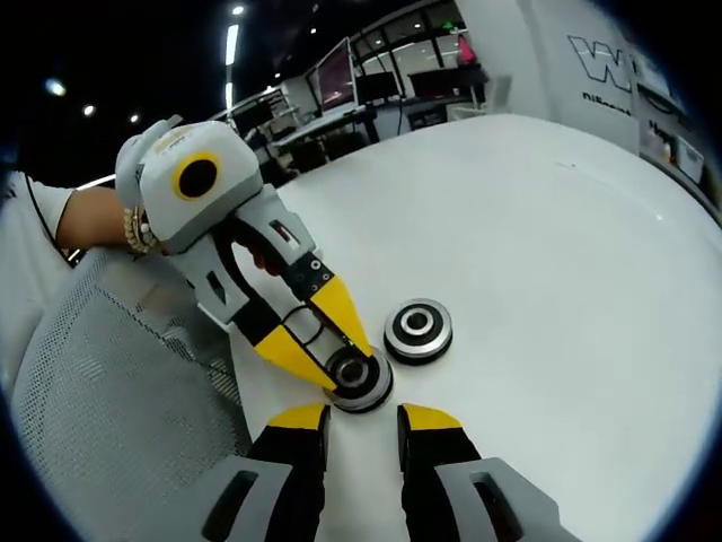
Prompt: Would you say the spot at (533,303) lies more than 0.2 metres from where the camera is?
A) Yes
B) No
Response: B) No

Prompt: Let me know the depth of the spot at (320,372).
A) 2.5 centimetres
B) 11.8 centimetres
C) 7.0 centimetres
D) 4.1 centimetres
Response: B) 11.8 centimetres

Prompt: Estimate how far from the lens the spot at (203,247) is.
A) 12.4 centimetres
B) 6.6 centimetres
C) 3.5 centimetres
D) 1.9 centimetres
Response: A) 12.4 centimetres

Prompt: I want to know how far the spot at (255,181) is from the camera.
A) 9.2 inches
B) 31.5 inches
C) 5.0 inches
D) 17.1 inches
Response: C) 5.0 inches

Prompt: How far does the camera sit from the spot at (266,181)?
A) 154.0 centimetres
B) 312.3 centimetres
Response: B) 312.3 centimetres

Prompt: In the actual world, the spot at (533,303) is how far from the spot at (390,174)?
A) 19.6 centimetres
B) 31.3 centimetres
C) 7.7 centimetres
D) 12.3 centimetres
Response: B) 31.3 centimetres

